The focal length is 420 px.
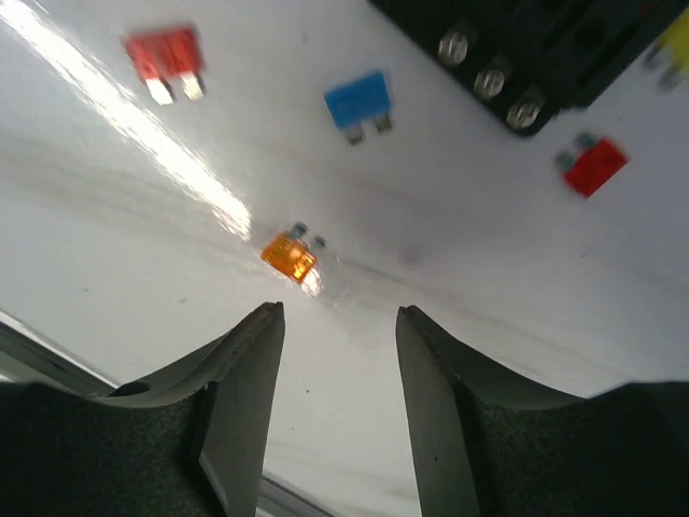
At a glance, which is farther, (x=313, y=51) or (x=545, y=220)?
(x=545, y=220)

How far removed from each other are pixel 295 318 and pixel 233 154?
0.07 m

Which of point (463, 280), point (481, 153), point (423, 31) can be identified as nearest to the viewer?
point (423, 31)

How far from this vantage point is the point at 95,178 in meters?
0.14

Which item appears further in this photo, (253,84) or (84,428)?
(253,84)

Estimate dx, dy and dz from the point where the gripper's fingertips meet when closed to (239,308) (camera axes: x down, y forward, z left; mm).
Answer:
(1, 25, 39)

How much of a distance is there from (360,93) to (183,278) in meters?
0.10

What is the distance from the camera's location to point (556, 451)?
0.153ft

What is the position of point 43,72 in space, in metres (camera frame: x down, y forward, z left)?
(-0.056, 0.125, 0.091)

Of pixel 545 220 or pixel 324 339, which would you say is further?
pixel 324 339

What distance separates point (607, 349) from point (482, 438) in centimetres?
17.2

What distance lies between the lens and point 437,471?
0.286ft

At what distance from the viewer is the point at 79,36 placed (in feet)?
0.40

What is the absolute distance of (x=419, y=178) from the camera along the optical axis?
0.486ft

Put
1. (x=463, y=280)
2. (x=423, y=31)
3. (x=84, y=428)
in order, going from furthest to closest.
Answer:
1. (x=463, y=280)
2. (x=423, y=31)
3. (x=84, y=428)

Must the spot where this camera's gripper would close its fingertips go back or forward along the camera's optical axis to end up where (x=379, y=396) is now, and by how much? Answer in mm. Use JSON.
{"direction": "forward", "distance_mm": 57}

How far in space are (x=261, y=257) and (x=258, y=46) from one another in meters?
0.07

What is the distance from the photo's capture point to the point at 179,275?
16.4cm

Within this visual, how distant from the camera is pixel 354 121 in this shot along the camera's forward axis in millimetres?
134

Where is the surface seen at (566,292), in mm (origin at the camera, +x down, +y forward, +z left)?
(13, 178, -93)

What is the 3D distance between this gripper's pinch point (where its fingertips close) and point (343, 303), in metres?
0.03

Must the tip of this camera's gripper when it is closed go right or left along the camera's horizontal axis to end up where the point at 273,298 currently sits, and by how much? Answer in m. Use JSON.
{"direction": "left", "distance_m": 0.024}

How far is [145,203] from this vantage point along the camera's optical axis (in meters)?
0.15

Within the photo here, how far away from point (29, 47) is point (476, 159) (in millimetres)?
141

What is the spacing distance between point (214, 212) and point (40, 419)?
12.2cm

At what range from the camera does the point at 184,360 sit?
91 millimetres

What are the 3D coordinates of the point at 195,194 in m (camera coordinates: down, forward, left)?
(-0.023, 0.147, 0.053)
